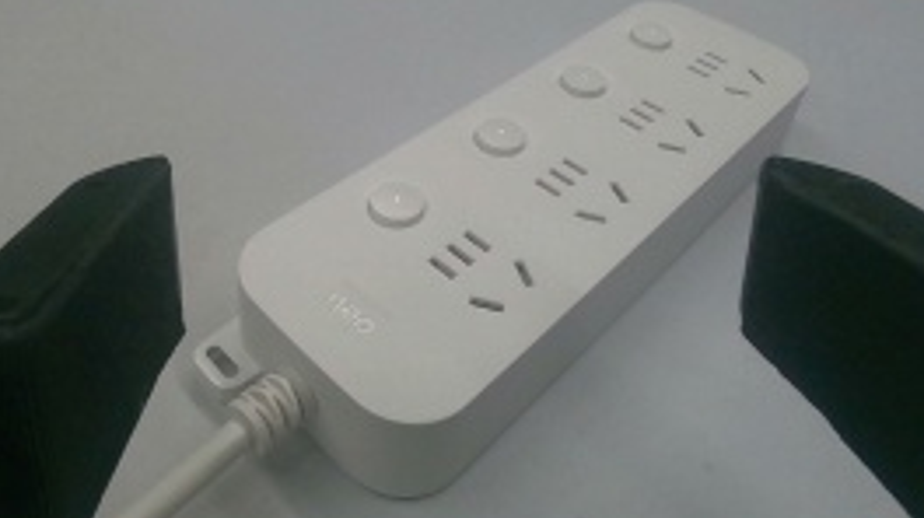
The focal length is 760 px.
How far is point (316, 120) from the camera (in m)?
0.273
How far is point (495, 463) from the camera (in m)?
0.178
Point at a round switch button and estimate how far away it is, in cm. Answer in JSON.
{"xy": [397, 201], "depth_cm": 19.6}
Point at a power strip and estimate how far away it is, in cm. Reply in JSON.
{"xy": [435, 281], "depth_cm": 17.9}
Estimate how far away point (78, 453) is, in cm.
7.1
